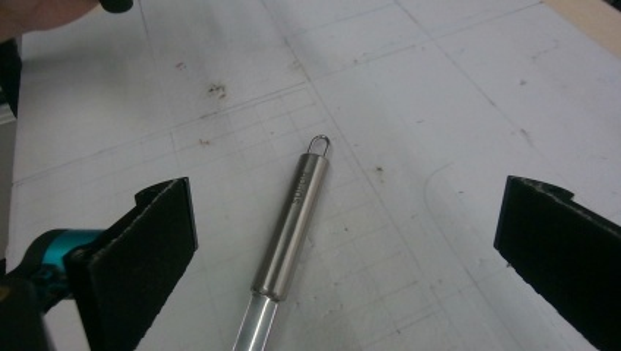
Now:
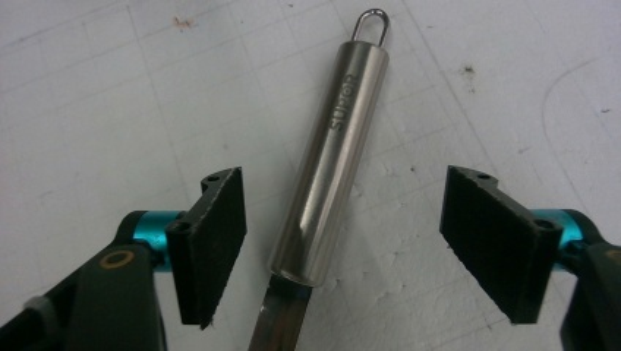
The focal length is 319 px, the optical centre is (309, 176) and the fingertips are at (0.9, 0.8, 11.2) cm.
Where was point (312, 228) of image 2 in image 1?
[280, 261]
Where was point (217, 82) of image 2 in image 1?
[224, 177]
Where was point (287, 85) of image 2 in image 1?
[268, 179]
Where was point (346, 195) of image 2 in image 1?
[302, 243]
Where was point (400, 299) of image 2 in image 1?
[339, 314]
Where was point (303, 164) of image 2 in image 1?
[276, 224]
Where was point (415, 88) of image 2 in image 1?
[347, 180]
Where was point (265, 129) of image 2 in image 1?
[253, 205]
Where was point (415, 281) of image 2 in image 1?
[348, 302]
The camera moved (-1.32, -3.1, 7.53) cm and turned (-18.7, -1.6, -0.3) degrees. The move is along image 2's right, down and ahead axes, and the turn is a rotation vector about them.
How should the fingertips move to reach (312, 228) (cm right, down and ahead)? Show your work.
Match in image 1: (280, 261)
Lens distortion: small
Without the rotation = (280, 261) rotated by (18.7, 1.6, 0.3) degrees = (290, 155)
Parallax in y = 155 − 228 = -73 px
Pixels from centre = 155 − 176 = -21 px
Depth = (focal length × move down − pixels from centre × move ahead) ÷ parallax = (319 × (-3.1) − (-21) × 7.53) ÷ (-73) = (-988.9 − (-158.13)) ÷ (-73) = -830.77 ÷ (-73) = 11.4 cm
Right of the camera = (x − centre x) × depth ÷ focal length = (312 − 309) × 11.4 ÷ 319 = 0.1 cm
Down from the camera = (y − centre y) × depth ÷ focal length = (228 − 176) × 11.4 ÷ 319 = 1.9 cm
Offset = (right, down, depth) − fingertips = (0.1, 1.9, 11.4) − (0.9, 0.8, 11.2) = (-0.8, 1.1, 0.2) cm
Between the fingers? maybe
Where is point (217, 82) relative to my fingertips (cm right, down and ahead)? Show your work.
Match in image 1: (224, 177)
Lens distortion: small
Without the rotation = (224, 177) rotated by (18.7, 1.6, 0.3) degrees = (229, 69)
Parallax in y = 69 − 82 = -13 px
Pixels from centre = 69 − 176 = -107 px
Depth = (focal length × move down − pixels from centre × move ahead) ÷ parallax = (319 × (-3.1) − (-107) × 7.53) ÷ (-13) = (-988.9 − (-805.71)) ÷ (-13) = -183.19 ÷ (-13) = 14.1 cm
Right of the camera = (x − centre x) × depth ÷ focal length = (217 − 309) × 14.1 ÷ 319 = -4.1 cm
Down from the camera = (y − centre y) × depth ÷ focal length = (82 − 176) × 14.1 ÷ 319 = -4.2 cm
Offset = (right, down, depth) − fingertips = (-4.1, -4.2, 14.1) − (0.9, 0.8, 11.2) = (-5.0, -5.0, 2.9) cm
Between the fingers? no
